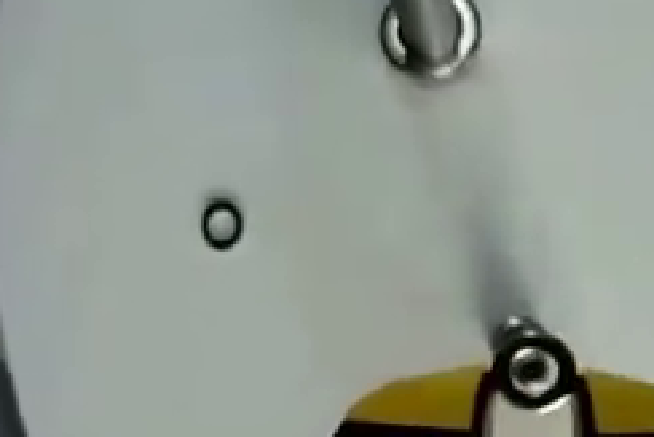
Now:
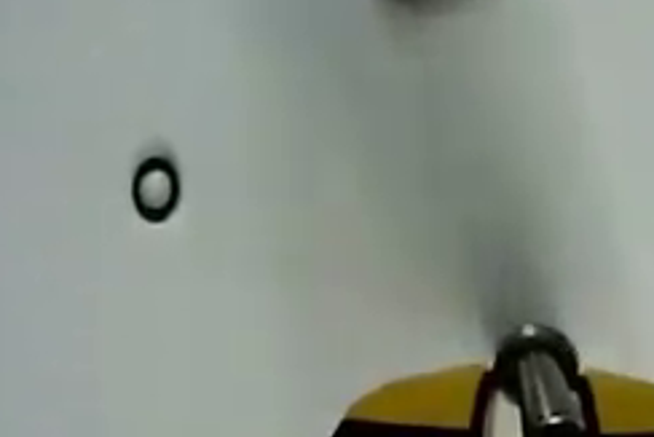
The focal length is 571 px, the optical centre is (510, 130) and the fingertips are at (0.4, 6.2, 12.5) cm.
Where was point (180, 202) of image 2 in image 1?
[244, 235]
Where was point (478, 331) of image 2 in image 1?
[480, 337]
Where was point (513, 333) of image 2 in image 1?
[510, 336]
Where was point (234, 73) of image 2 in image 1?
[280, 135]
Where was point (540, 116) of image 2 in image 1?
[520, 169]
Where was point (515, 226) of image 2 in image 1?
[507, 253]
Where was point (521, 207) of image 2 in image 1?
[511, 239]
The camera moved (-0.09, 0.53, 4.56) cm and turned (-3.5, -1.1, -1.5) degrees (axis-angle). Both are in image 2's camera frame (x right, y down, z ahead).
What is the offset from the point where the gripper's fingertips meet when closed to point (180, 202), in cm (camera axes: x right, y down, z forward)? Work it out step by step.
Same point in image 1: (244, 235)
Lens distortion: too large to triangulate
Depth by eye: about 13.9 cm
Right of the camera: about -9.2 cm
Down from the camera: about 2.0 cm
From the fingertips = (right, down, depth) - fingertips = (-9.2, 2.0, 13.9) - (0.4, 6.2, 12.5) = (-9.6, -4.2, 1.4) cm
Between the fingers? no
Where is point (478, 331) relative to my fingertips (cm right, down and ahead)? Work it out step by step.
Same point in image 1: (480, 337)
Lens distortion: too large to triangulate
Depth by eye: about 13.3 cm
Right of the camera: about -0.8 cm
Down from the camera: about 4.9 cm
From the fingertips = (right, down, depth) - fingertips = (-0.8, 4.9, 13.3) - (0.4, 6.2, 12.5) = (-1.2, -1.3, 0.8) cm
Between the fingers? maybe
